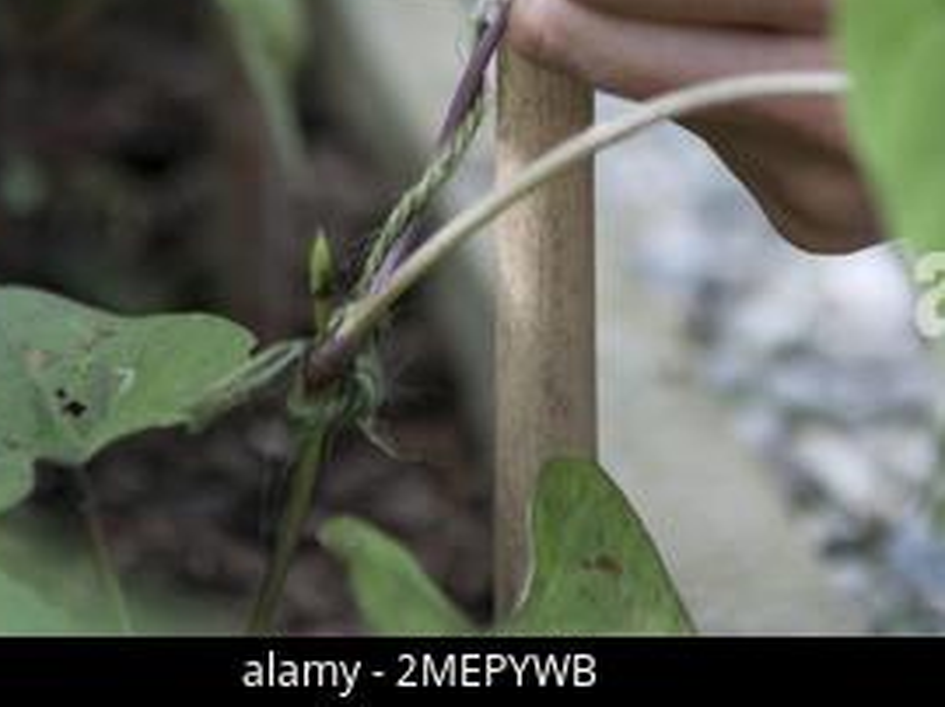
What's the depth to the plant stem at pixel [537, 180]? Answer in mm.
Approximately 699 millimeters.
